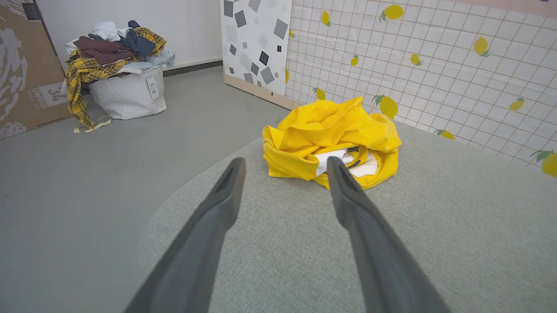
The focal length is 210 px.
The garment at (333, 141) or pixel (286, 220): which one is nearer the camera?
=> Pixel (286, 220).
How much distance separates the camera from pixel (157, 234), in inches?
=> 9.8 inches.
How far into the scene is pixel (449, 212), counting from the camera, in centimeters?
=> 25.7 centimeters.
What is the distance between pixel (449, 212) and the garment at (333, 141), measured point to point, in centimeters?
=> 16.8 centimeters.
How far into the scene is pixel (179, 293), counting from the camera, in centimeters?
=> 5.2 centimeters.
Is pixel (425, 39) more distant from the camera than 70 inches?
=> No.
